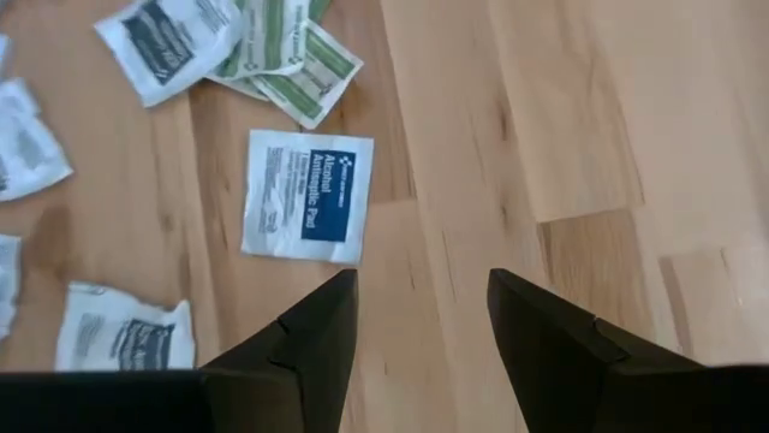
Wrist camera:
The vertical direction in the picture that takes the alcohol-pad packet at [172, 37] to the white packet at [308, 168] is down.
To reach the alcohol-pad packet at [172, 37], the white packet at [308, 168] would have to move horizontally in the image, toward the left.
